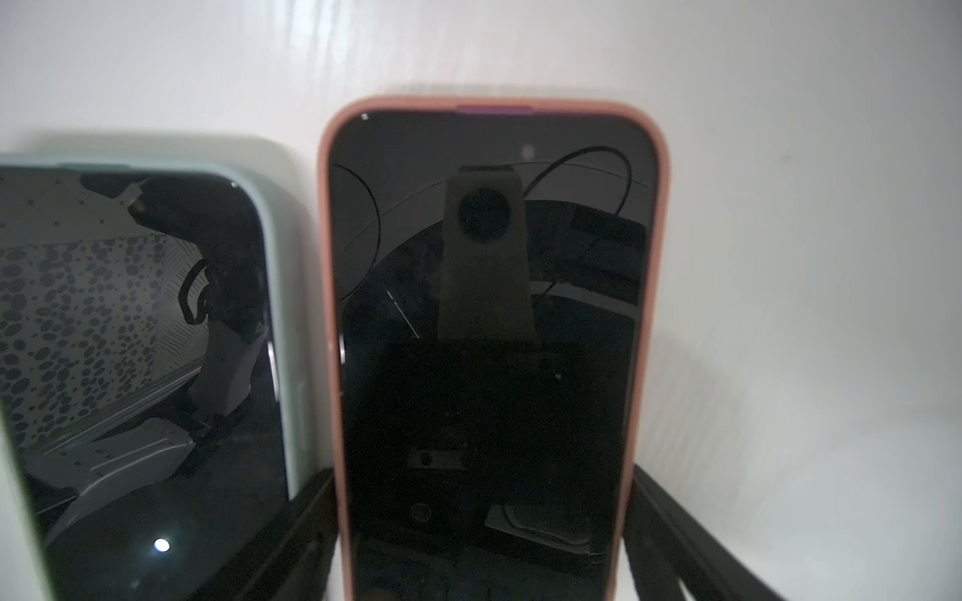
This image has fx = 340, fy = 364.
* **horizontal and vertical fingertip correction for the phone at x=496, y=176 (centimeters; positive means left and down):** (-0.4, -7.6)
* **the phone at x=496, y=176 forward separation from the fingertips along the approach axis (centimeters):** 1.4
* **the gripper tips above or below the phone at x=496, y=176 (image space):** below
